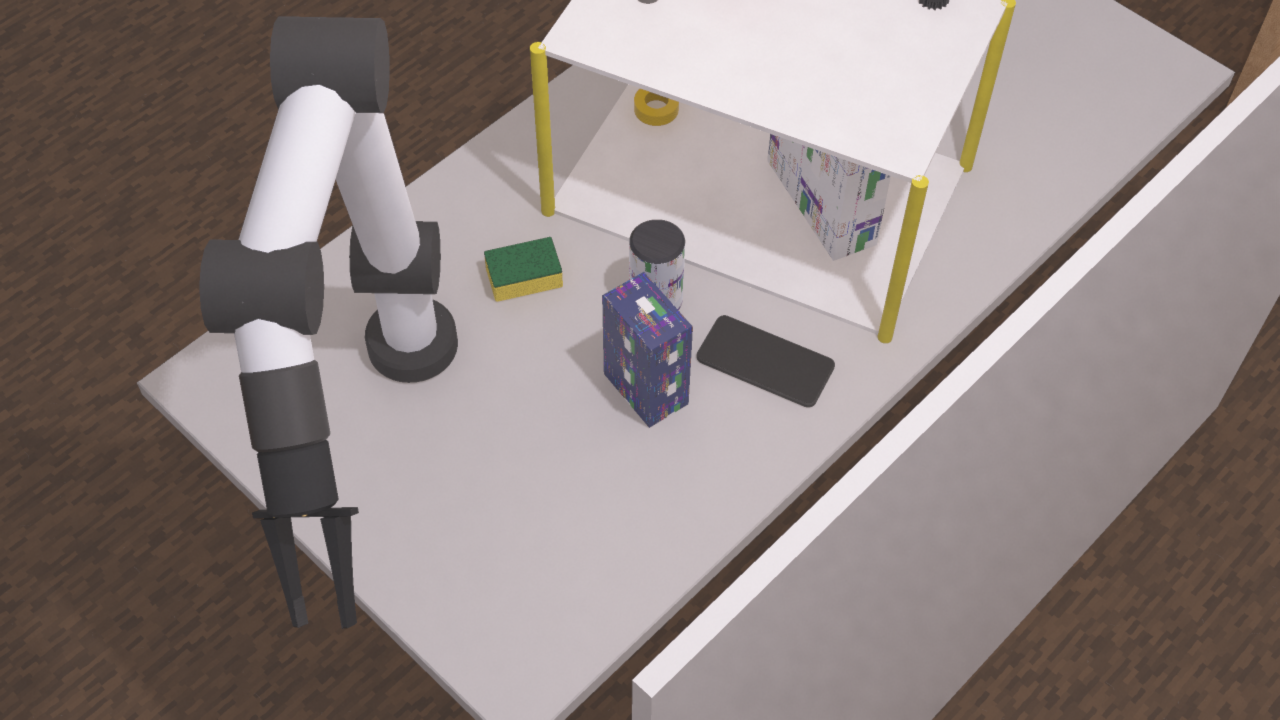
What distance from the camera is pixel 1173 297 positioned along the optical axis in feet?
5.956

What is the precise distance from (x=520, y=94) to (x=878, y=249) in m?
1.227

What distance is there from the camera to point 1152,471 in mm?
2590

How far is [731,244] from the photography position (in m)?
2.060

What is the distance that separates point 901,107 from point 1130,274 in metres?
0.358

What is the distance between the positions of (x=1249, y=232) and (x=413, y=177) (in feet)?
5.116

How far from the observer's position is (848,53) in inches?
73.04

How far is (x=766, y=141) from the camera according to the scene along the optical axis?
2158 mm

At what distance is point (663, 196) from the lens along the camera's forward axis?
6.902 feet

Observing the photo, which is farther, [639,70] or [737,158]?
[737,158]

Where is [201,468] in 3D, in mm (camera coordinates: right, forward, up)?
(-708, 2639, -175)

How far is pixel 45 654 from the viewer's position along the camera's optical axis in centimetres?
245.6

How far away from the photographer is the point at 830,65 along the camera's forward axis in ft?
6.051

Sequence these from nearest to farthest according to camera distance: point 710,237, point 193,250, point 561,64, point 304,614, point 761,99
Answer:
point 304,614 < point 761,99 < point 710,237 < point 193,250 < point 561,64

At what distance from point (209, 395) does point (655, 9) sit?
69.4 centimetres

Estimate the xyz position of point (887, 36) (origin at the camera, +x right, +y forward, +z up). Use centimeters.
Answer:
(28.3, 187.1, 37.0)
